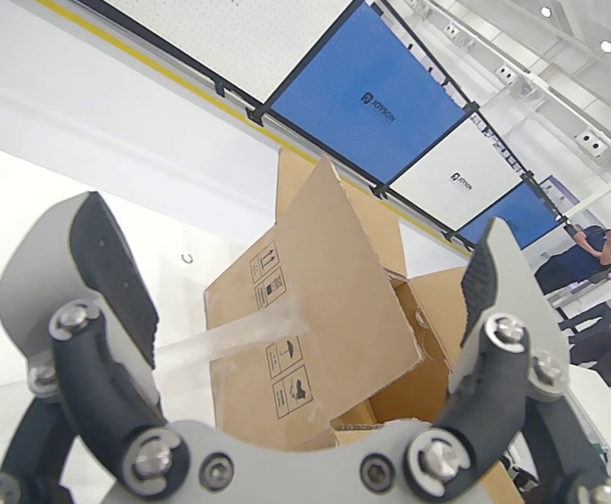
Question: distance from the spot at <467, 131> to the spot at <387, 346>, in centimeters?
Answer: approximately 339.2 centimeters

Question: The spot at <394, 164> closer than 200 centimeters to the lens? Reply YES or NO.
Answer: NO

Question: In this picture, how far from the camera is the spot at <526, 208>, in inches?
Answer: approximately 172.9 inches

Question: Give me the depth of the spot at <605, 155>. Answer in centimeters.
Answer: approximately 551.9 centimeters

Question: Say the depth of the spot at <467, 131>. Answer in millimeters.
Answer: approximately 3215 millimeters

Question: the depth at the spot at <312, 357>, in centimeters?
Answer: approximately 35.8 centimeters

